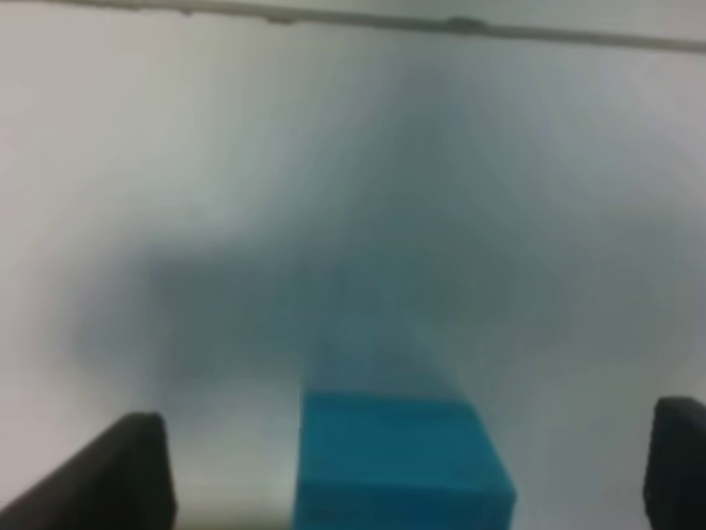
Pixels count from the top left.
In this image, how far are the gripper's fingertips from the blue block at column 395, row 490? 1.5 centimeters
